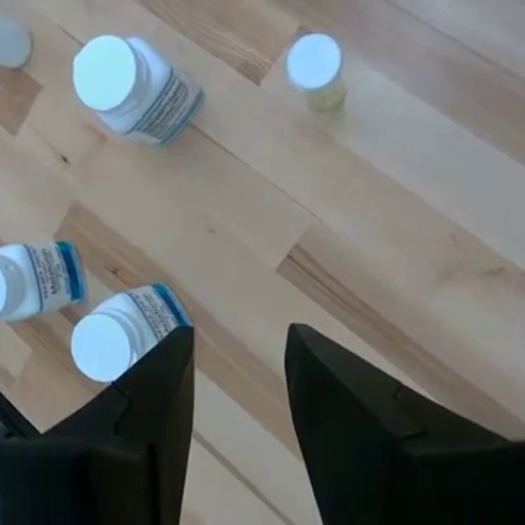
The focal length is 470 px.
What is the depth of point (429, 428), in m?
0.062
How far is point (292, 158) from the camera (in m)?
0.300
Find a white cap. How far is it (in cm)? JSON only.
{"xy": [315, 57], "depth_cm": 23.2}
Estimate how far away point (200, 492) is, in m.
0.346
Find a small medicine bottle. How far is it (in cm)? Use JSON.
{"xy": [143, 96], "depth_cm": 25.8}
